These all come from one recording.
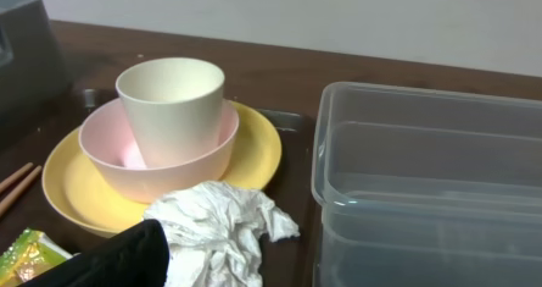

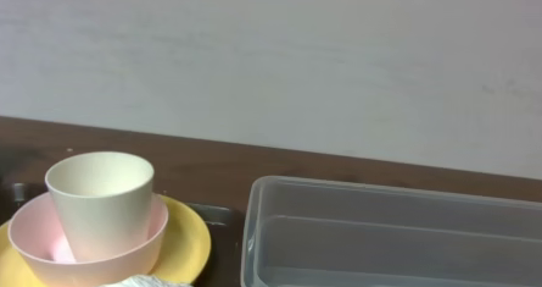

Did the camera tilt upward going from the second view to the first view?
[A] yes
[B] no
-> B
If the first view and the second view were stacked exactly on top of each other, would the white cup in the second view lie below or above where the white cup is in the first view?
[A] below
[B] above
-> A
